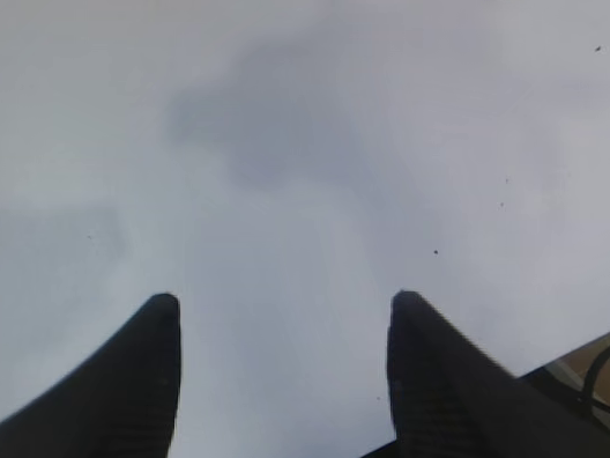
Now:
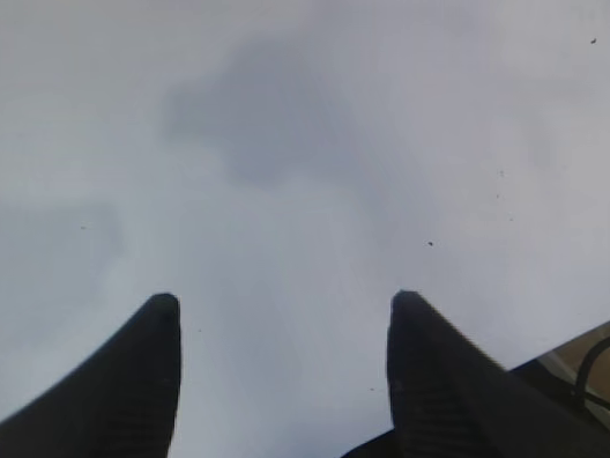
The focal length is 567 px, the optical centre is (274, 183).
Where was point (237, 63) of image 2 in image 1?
[242, 71]
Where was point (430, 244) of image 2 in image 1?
[435, 251]
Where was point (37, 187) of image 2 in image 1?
[45, 195]
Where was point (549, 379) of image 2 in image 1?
[556, 387]
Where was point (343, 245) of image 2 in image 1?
[348, 252]
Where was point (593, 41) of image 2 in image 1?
[597, 48]
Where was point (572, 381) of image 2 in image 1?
[578, 387]
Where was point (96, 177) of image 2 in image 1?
[103, 185]
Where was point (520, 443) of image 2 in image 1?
on the gripper
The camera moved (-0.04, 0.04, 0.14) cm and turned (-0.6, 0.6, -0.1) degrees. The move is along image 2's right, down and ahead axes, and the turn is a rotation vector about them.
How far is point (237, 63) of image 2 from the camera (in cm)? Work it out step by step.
Match in image 1: (242, 71)
Lens distortion: small
Corrected for the turn = (242, 71) rotated by (0.6, -0.6, 0.1) degrees = (236, 65)
Shift in y = 65 - 63 = 2 px, too small to triangulate
Depth by eye ≈ 24.2 cm
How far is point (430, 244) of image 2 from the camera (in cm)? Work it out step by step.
Match in image 1: (435, 251)
Lens distortion: small
Corrected for the turn = (435, 251) rotated by (0.6, -0.6, 0.1) degrees = (428, 245)
Shift in x = 428 - 430 = -2 px, too small to triangulate
Depth by eye ≈ 25.0 cm
